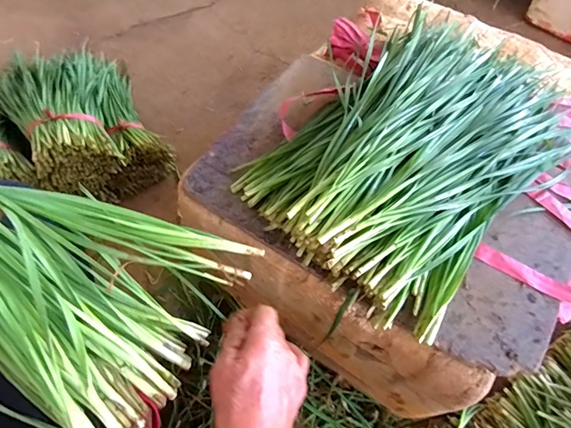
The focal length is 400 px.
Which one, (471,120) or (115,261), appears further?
(471,120)

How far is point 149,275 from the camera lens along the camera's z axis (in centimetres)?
75.1

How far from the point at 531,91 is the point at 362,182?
0.996 ft

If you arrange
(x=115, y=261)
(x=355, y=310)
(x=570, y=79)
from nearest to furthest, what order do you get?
(x=115, y=261), (x=355, y=310), (x=570, y=79)

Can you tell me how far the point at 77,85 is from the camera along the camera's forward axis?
0.811 meters

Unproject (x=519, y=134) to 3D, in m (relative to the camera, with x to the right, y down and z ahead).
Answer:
(0.279, -0.095, 0.474)

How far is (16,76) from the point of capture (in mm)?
822

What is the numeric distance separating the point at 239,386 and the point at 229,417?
0.022 meters

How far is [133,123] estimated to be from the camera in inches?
32.37

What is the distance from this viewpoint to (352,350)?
50.5cm

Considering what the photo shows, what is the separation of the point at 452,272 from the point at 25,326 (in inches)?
14.84

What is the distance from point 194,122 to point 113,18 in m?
0.463

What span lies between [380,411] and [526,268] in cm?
34.0

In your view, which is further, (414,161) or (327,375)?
(327,375)

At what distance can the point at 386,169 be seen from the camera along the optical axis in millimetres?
408

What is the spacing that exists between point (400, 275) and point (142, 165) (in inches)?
23.88

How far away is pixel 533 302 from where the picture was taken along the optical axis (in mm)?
416

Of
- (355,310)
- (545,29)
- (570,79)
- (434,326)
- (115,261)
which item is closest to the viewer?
(115,261)

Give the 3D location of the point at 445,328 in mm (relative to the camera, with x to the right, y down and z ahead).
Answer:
(163, 117, 400)

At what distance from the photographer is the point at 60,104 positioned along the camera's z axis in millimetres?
745

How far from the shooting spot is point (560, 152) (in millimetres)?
500

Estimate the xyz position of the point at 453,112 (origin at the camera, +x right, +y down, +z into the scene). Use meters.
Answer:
(0.198, -0.119, 0.469)

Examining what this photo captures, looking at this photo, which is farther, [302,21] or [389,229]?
[302,21]
